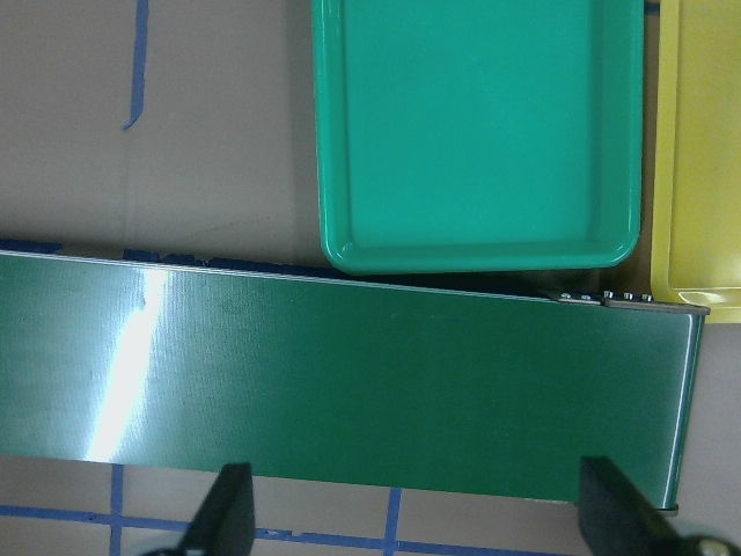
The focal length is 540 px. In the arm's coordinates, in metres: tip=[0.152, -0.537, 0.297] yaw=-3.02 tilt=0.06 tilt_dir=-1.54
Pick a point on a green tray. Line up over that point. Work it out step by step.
Green tray: pixel (479, 121)
Where the gripper would land: (388, 342)
Gap right in the picture ≈ 0.079 m
Gap up in the picture ≈ 0.170 m
Picture right, in the arm's axes = (cos(yaw), sin(yaw)) = (cos(-3.02), sin(-3.02)) = (-0.993, -0.121)
Picture up, in the arm's axes = (-sin(yaw), cos(yaw)) = (0.121, -0.993)
Move = gap right · picture right + gap up · picture up = 0.079 · (-0.993, -0.121) + 0.170 · (0.121, -0.993) = (-0.058, -0.178) m
Target = tip + move = (0.152, -0.537) + (-0.058, -0.178) = (0.094, -0.715) m
Distance to move = √((-0.058)² + (-0.178)²) = 0.187 m
Lined up to begin with (within 0.02 m)? 0.187 ≥ 0.02, so no
